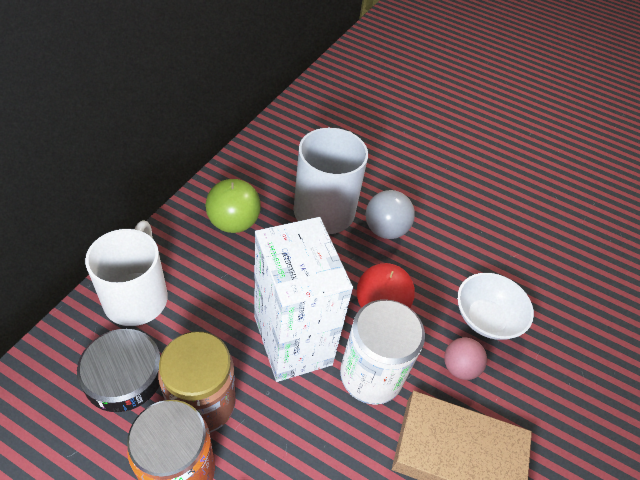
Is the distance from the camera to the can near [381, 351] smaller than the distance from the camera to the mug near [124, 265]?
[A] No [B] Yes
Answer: [B] Yes
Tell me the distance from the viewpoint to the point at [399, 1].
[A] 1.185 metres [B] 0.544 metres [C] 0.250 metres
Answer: [A] 1.185 metres
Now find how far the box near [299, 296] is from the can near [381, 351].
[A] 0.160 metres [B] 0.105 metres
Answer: [B] 0.105 metres
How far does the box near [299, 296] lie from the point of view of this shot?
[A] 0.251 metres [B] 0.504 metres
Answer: [B] 0.504 metres
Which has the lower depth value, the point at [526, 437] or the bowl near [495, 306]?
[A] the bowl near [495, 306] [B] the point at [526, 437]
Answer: [B] the point at [526, 437]
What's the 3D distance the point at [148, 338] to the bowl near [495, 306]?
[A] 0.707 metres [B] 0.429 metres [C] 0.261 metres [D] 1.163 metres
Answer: [B] 0.429 metres
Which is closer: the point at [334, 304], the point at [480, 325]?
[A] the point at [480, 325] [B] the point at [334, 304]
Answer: [B] the point at [334, 304]
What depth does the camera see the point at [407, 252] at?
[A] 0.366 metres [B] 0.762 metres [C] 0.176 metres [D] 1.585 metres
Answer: [B] 0.762 metres
